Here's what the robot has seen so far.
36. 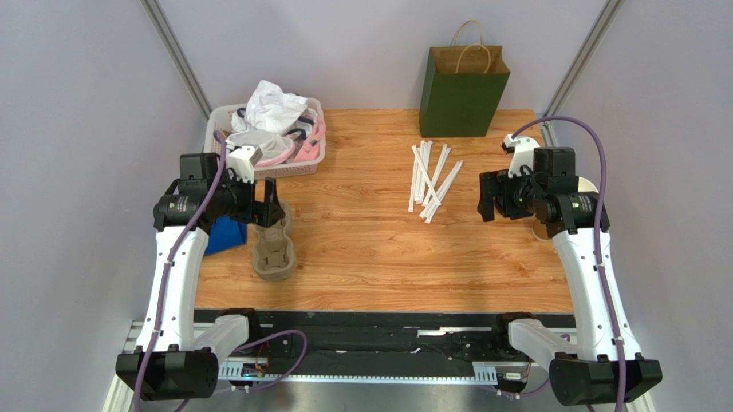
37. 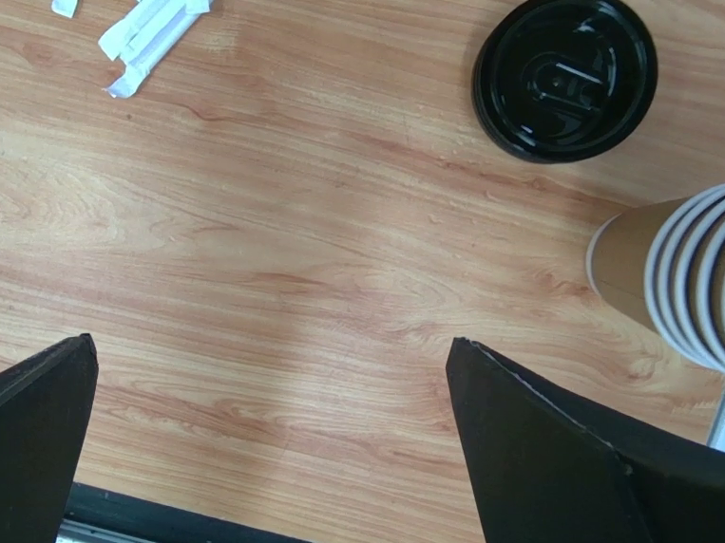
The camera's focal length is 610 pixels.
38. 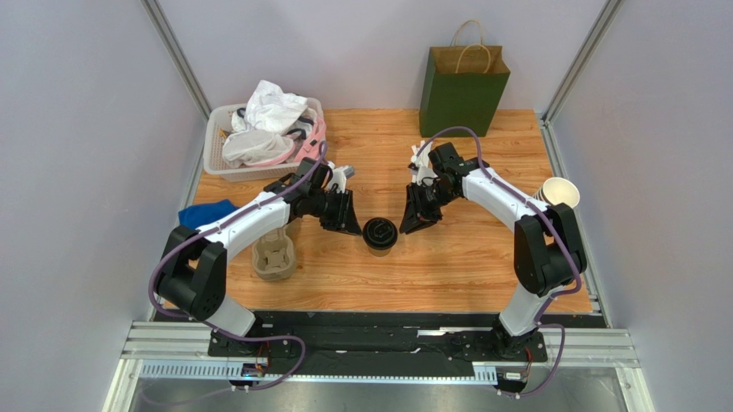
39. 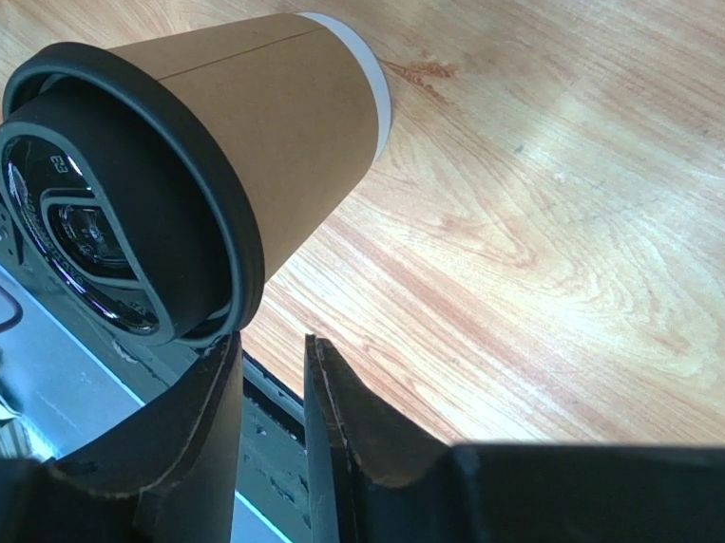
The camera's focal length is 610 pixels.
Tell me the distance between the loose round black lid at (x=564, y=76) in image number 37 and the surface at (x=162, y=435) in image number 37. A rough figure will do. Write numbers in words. thirty-two centimetres
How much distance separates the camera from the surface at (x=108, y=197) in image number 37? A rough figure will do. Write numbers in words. thirty-six centimetres
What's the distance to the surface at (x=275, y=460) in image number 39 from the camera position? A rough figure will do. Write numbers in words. thirty-nine centimetres
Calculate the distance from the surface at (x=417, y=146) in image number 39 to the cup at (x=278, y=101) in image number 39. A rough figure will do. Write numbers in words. six centimetres
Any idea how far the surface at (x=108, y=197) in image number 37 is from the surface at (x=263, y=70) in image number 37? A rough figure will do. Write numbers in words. twelve centimetres
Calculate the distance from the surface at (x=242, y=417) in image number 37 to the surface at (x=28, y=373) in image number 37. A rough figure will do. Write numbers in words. twenty-nine centimetres
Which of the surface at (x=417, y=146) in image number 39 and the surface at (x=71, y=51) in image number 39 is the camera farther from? the surface at (x=417, y=146) in image number 39
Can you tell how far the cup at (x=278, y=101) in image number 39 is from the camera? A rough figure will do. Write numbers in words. sixteen centimetres
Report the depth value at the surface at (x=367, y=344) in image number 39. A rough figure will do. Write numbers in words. twenty-eight centimetres
